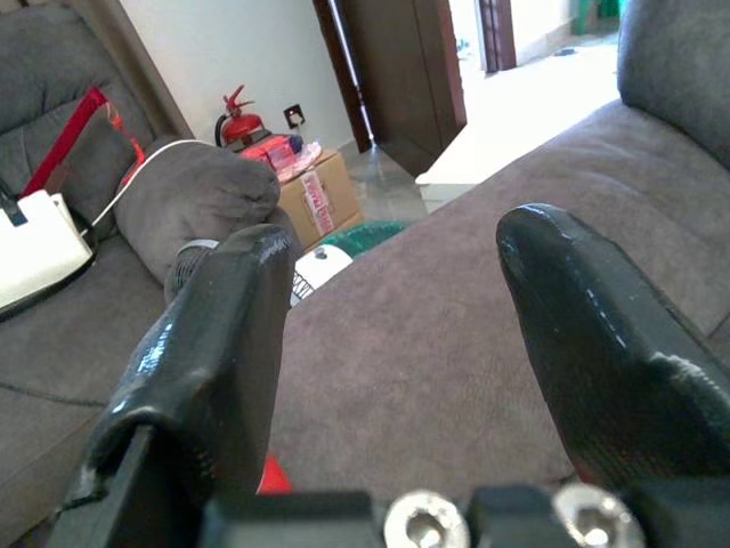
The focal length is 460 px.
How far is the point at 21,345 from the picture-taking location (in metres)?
0.81

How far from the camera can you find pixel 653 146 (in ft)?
1.79

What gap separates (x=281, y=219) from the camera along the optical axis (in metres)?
0.90

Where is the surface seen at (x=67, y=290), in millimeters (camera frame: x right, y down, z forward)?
(-593, 51, 927)

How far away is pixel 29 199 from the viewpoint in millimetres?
972

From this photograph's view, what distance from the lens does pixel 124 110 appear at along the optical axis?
45.36 inches

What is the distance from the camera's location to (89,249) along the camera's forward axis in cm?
102.9

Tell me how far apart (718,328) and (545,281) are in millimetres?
511

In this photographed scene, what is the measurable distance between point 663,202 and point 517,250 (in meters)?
0.50

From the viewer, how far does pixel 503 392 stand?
14.35 inches

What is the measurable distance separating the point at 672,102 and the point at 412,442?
51.4 centimetres

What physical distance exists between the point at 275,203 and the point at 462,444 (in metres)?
0.64

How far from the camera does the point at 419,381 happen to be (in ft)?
1.19

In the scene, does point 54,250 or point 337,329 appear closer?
point 337,329

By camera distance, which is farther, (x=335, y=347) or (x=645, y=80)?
(x=645, y=80)

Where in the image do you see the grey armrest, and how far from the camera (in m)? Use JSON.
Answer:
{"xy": [434, 331], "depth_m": 0.389}

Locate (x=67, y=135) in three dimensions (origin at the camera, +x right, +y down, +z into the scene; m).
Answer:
(-0.653, -0.287, 1.022)

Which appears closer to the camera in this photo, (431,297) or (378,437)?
(378,437)
